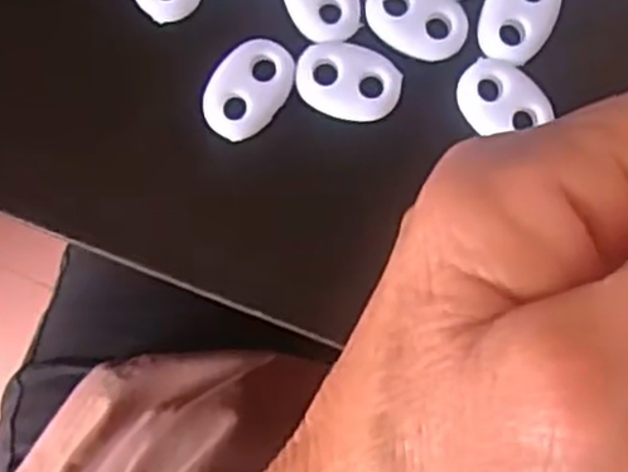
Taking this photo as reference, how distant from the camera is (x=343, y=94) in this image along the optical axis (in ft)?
0.600

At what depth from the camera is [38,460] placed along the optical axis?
0.379 meters

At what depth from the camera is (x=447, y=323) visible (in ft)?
0.383

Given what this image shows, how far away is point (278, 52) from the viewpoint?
0.184 m

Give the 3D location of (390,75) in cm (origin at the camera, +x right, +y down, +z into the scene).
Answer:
(1.6, -3.5, 18.3)

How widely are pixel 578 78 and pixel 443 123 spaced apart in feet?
0.270

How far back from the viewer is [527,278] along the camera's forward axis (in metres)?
0.117

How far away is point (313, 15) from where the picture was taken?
0.184 m

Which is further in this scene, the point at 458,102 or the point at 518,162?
the point at 458,102

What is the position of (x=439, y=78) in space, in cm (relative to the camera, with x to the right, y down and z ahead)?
(2.7, -3.4, 18.5)

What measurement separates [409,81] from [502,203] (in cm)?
7.0

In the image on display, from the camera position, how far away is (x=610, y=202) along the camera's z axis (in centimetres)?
12.2

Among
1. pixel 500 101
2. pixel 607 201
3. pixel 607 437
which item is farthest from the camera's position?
pixel 500 101

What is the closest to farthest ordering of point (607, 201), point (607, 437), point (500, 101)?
point (607, 437) < point (607, 201) < point (500, 101)

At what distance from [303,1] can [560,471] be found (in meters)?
0.117

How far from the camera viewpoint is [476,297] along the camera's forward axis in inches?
4.60

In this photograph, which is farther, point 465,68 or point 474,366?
point 465,68

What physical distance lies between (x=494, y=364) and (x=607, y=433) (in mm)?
16

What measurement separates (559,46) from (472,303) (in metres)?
0.153

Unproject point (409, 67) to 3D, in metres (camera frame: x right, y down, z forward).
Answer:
(0.021, -0.036, 0.184)

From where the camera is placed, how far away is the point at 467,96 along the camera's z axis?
184 mm

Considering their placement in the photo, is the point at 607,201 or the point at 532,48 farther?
the point at 532,48

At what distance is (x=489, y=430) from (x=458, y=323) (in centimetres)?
1.6
